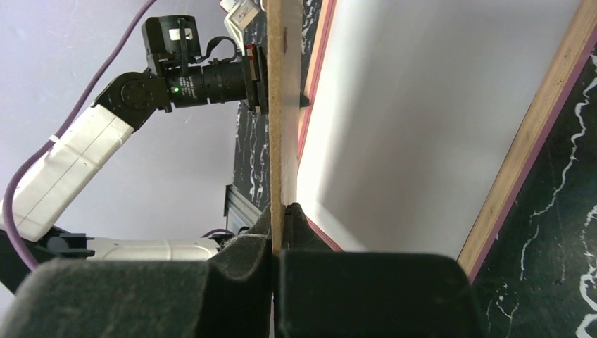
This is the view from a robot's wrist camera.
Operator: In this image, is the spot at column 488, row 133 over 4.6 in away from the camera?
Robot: yes
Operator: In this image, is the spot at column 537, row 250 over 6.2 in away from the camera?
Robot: yes
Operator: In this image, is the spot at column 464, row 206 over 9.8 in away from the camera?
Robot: yes
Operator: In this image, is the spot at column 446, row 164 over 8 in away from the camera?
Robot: yes
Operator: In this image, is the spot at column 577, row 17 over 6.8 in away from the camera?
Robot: yes
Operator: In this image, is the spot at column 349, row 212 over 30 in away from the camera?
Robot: no
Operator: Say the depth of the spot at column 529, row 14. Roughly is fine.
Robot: approximately 10 in
